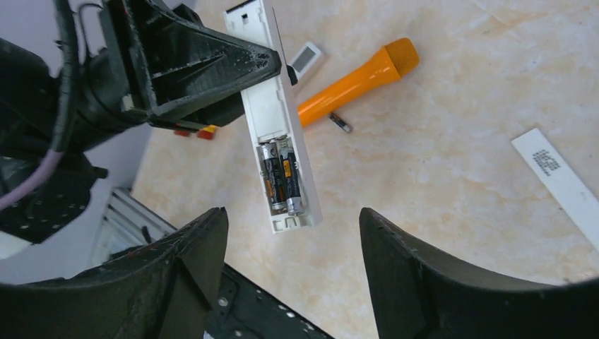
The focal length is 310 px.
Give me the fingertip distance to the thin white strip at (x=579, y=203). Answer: About 331mm
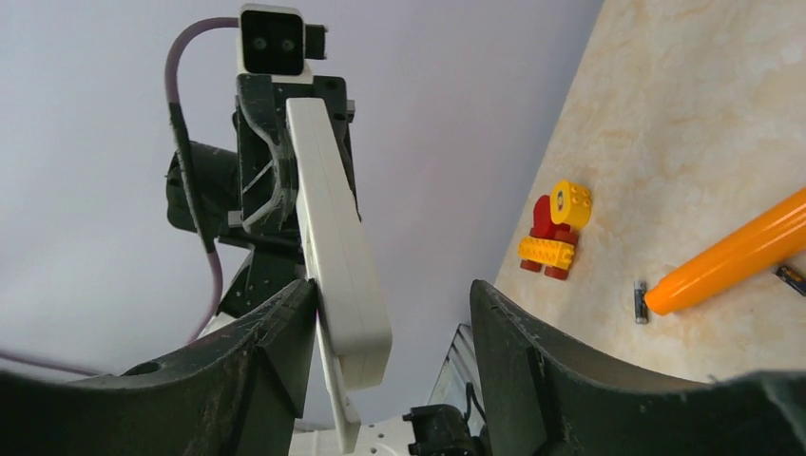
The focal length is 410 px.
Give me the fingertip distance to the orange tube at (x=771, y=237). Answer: About 291mm
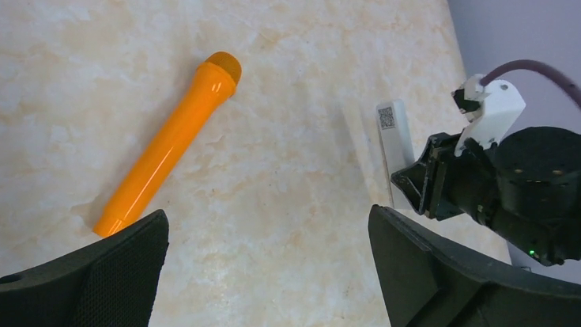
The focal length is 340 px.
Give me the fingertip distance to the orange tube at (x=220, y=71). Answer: About 258mm
